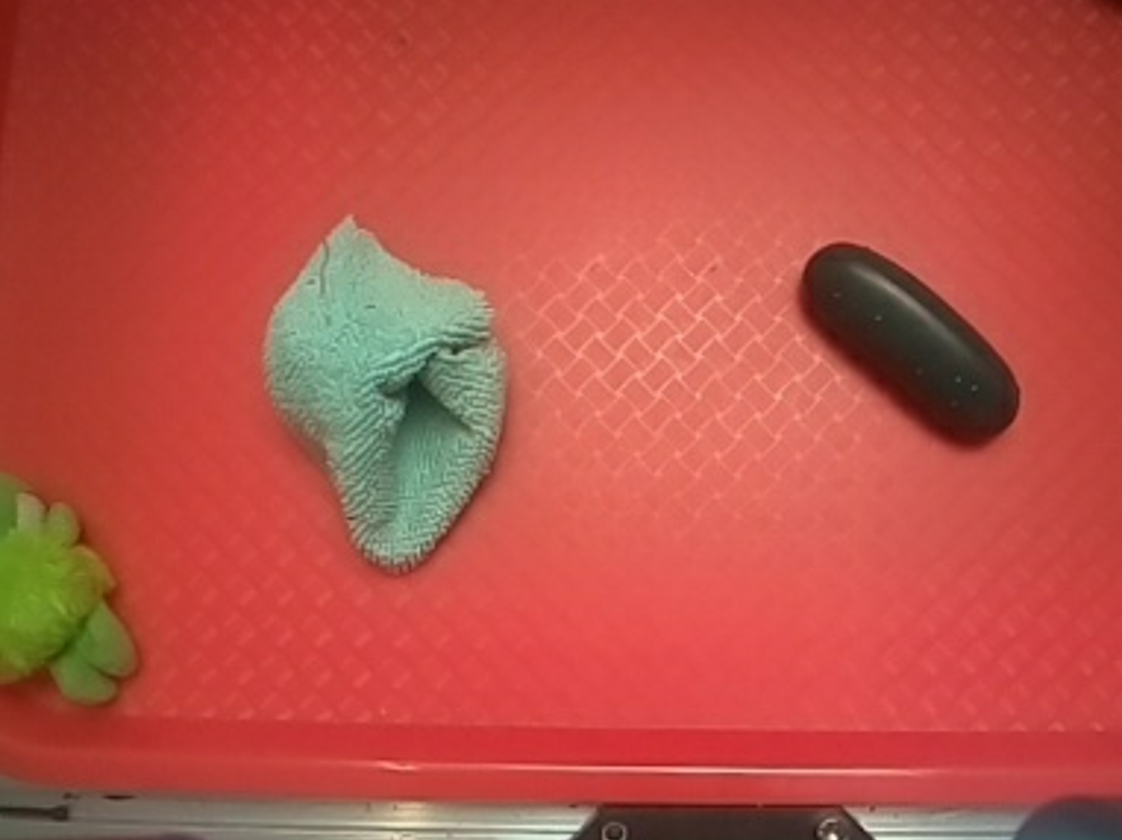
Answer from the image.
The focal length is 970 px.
**Which way would a fan aimed from the fuzzy yellow-green plush toy @ (13, 585) at the plastic pickle @ (911, 342) push the air, left or right as seen by the camera?**
right

**Suppose someone exchanges the positions of the fuzzy yellow-green plush toy @ (13, 585) and the plastic pickle @ (911, 342); where would the plastic pickle @ (911, 342) sit relative to the fuzzy yellow-green plush toy @ (13, 585) in the photo, left or right?**
left

